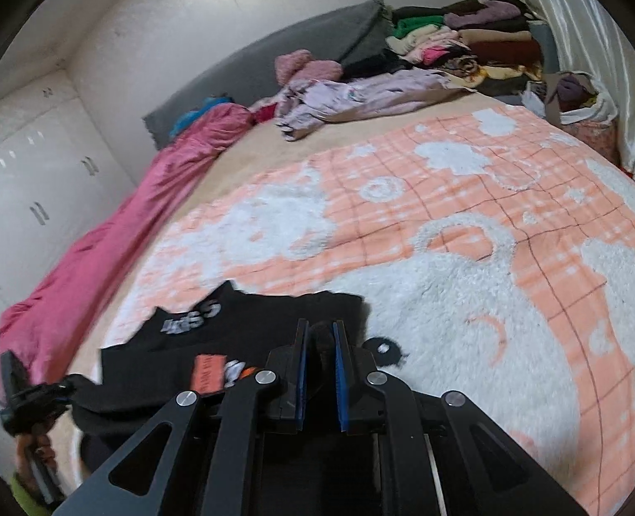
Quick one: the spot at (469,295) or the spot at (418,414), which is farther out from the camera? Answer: The spot at (469,295)
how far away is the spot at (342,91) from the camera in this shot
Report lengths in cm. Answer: 75.9 cm
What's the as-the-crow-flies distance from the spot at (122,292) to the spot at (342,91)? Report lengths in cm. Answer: 93.3 cm
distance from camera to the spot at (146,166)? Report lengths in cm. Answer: 217.8 cm
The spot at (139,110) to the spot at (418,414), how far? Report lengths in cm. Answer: 286.9 cm
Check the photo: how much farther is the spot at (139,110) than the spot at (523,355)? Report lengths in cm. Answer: 161.6 cm
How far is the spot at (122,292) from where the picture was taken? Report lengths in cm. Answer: 52.4 cm
